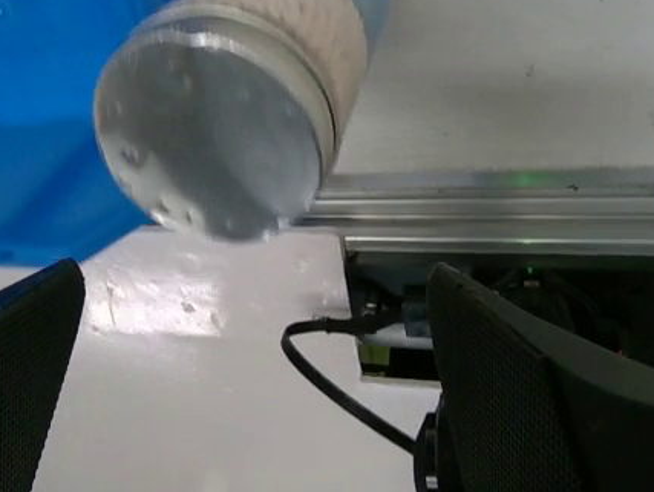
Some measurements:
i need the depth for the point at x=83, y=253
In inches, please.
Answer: 9.3 in
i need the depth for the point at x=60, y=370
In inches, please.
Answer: 5.1 in
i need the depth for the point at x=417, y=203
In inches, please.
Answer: 12.6 in
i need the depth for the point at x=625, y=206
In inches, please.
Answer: 12.0 in
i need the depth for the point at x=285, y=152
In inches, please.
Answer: 5.1 in
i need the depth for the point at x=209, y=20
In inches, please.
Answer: 4.8 in
